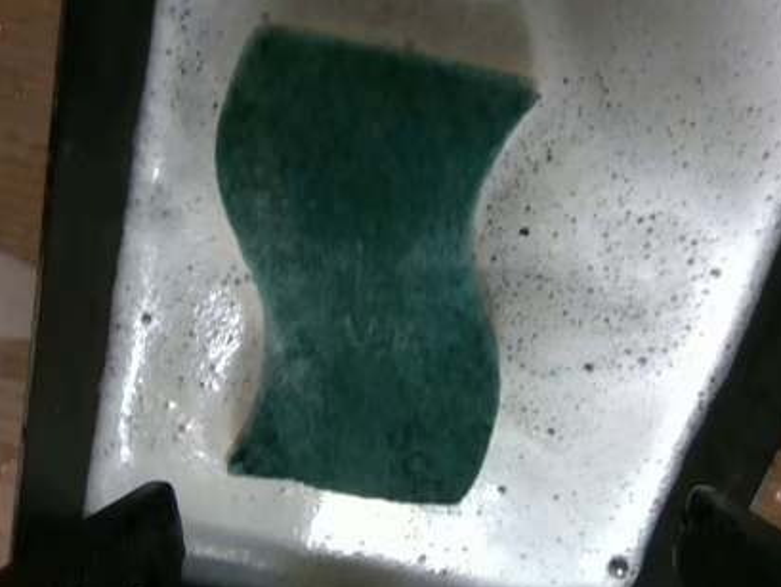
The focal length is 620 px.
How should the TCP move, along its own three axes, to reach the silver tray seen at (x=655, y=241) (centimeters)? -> 6.4 centimetres to the right, then 1.0 centimetres up, then 9.4 centimetres forward.
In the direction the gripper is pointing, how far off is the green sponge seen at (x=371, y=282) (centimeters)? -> 8.5 centimetres.
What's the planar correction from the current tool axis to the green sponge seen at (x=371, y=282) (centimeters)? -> 1.6 centimetres to the left, then 0.1 centimetres up.
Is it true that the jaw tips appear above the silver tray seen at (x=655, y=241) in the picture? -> No.
